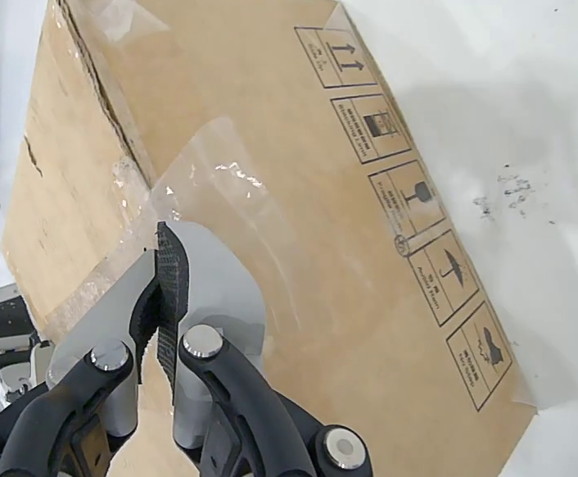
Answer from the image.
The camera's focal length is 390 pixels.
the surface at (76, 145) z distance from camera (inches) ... 5.6
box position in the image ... (373, 281)
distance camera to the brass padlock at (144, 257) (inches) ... not in frame
